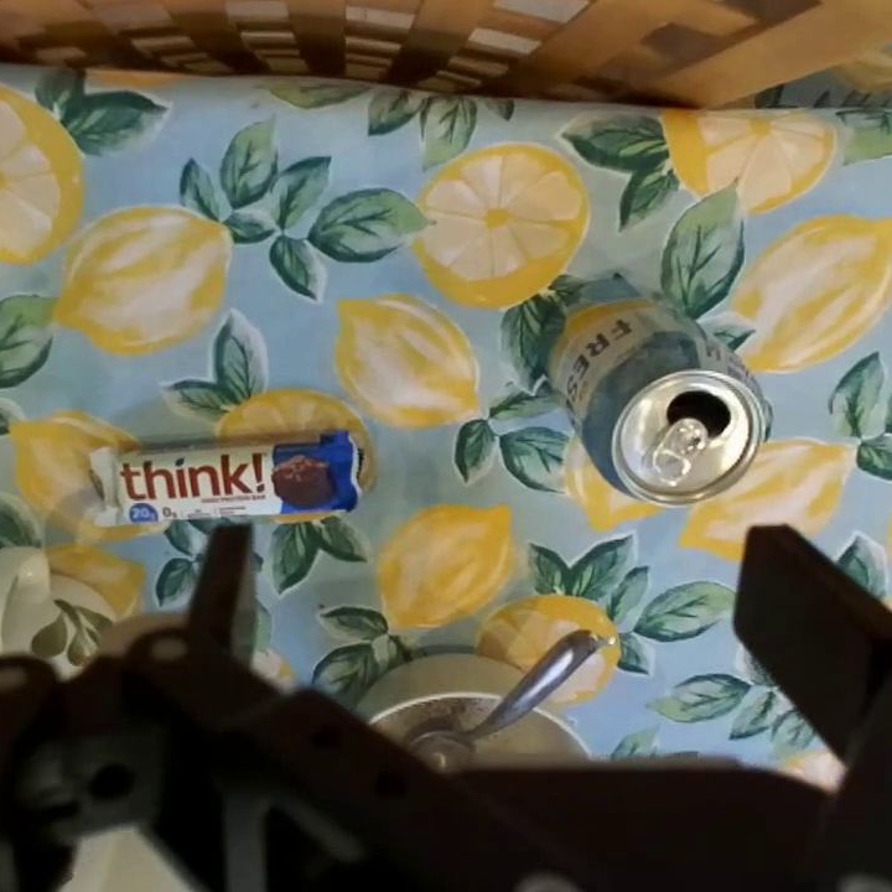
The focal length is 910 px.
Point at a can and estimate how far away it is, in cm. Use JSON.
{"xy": [639, 377], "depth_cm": 32.2}
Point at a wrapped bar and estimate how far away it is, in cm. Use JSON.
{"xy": [227, 480], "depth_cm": 45.2}
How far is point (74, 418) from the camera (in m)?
0.462
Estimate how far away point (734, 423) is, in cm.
32.7
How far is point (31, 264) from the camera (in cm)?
43.4
